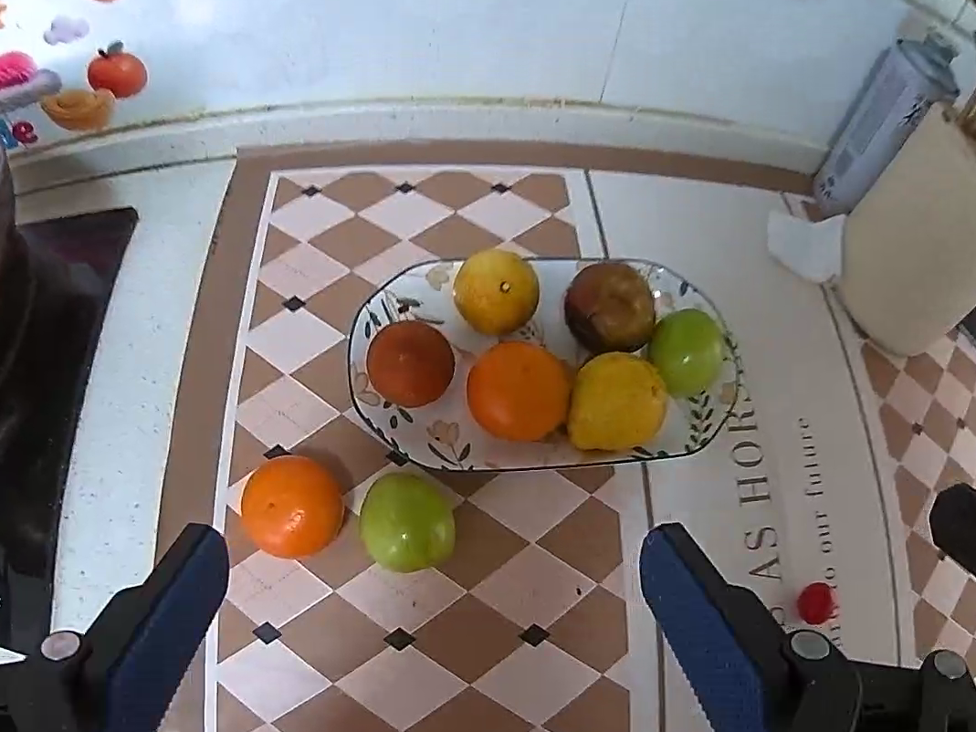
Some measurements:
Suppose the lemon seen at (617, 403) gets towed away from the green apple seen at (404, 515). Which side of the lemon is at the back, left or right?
left
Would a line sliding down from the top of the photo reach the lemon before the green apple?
yes
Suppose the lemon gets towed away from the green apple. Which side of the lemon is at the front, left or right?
right
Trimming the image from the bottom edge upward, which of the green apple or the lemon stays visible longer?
the lemon
